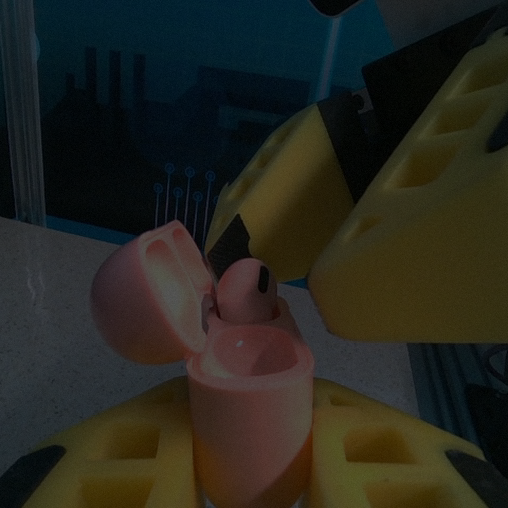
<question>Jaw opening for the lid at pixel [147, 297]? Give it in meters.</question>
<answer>~0.020 m.</answer>
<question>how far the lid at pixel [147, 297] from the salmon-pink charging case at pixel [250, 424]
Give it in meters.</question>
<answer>~0.024 m.</answer>
